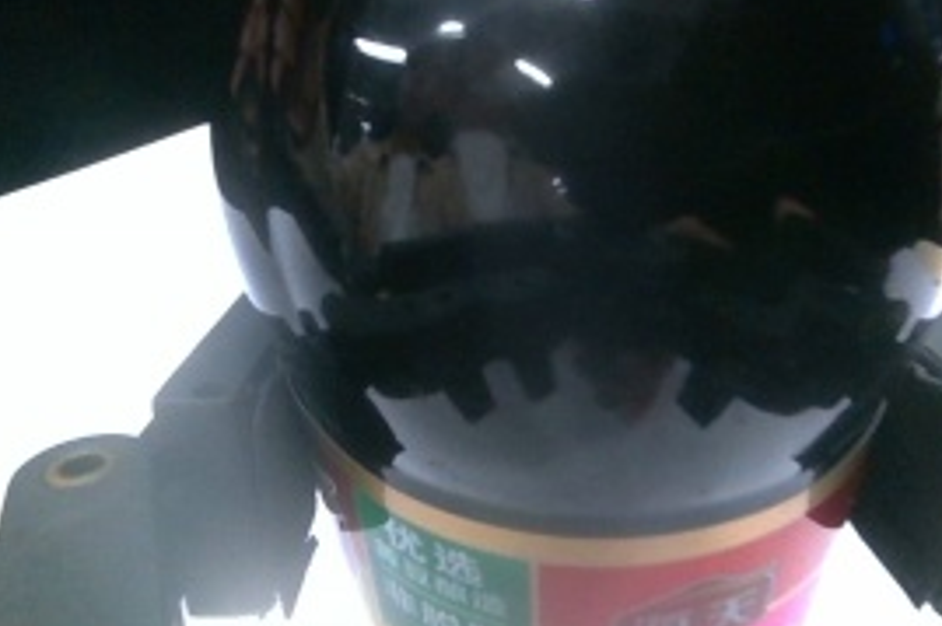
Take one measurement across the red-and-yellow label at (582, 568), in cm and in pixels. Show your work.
Physical span ≈ 4.5 cm
Opposite edges: (356, 564), (815, 573)
Span in pixels = √((815 − 356)² + (573 − 564)²) = 459 px
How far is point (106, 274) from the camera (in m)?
0.335
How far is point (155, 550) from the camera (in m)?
0.053
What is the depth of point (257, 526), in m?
0.072
